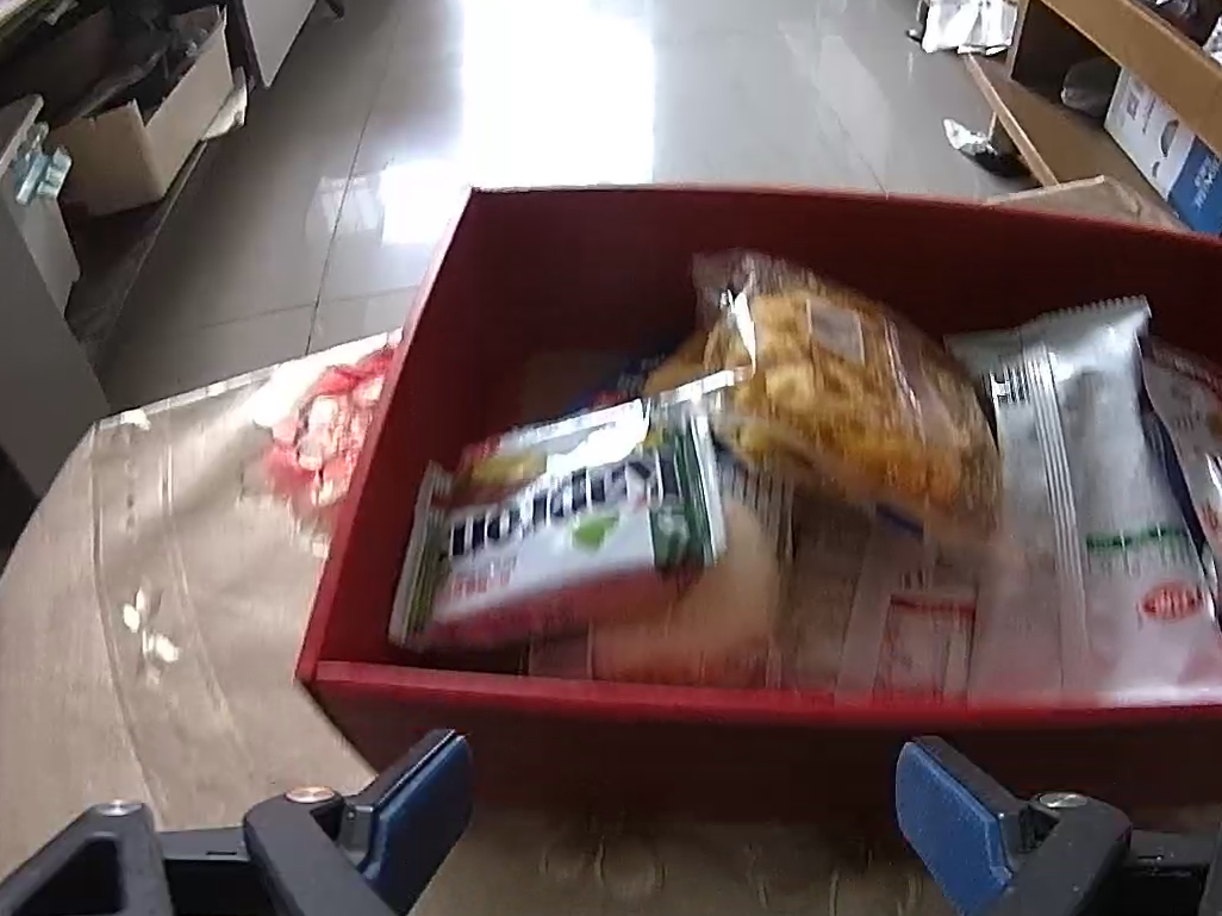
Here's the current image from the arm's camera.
> the move from the cracker packet located at column 843, row 402 to the red box located at column 540, row 273 in camera left/right, up/down, forward/back?
A) left 0.088 metres, down 0.057 metres and forward 0.073 metres
B) right 0.088 metres, up 0.057 metres and forward 0.073 metres
C) right 0.088 metres, down 0.057 metres and forward 0.073 metres
D) left 0.088 metres, up 0.057 metres and forward 0.073 metres
D
> is the cracker packet too wide for a gripper opening of 0.2 metres?
A) Yes
B) No
B
